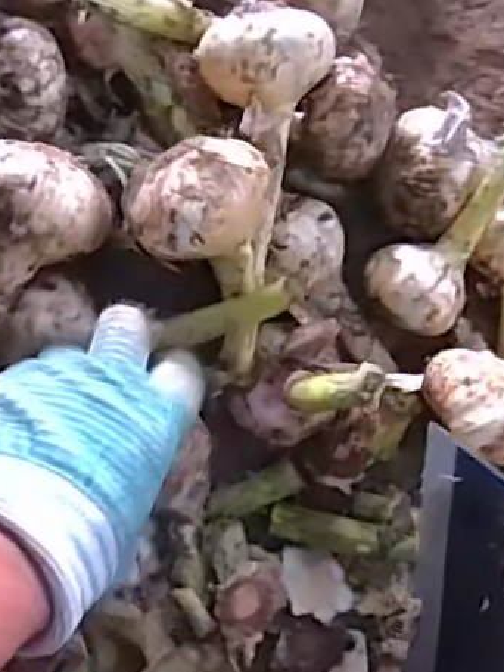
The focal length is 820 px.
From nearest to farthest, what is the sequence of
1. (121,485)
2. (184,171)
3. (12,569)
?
(12,569)
(121,485)
(184,171)

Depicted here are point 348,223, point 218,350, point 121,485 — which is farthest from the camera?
point 348,223

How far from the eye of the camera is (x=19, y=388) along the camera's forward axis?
303 millimetres

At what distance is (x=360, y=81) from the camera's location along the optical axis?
374 mm

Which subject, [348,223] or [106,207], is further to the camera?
[348,223]

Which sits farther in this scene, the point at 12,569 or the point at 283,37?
the point at 283,37

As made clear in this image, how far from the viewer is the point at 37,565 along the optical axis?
10.59 inches

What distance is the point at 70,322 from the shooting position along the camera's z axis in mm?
361

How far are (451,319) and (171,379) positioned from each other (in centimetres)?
14.5

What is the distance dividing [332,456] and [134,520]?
0.453 ft

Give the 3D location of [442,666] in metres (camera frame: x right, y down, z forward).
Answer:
(0.062, 0.107, 0.276)

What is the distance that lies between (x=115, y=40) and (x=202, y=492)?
0.723ft

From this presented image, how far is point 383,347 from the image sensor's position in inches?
17.00

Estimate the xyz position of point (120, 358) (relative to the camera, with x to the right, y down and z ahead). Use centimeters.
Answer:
(-5.1, 0.9, 31.8)

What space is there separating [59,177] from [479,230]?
19.7cm

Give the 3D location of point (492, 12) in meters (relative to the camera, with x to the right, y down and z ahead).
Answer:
(0.139, -0.186, 0.460)

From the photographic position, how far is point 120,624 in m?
0.377

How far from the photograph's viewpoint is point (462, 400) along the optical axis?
0.363m

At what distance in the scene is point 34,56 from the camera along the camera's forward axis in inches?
14.15

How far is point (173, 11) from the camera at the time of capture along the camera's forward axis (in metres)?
0.373

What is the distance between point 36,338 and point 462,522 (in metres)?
0.191

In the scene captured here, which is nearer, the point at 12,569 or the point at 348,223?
the point at 12,569

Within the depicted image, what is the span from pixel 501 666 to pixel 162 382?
156 millimetres
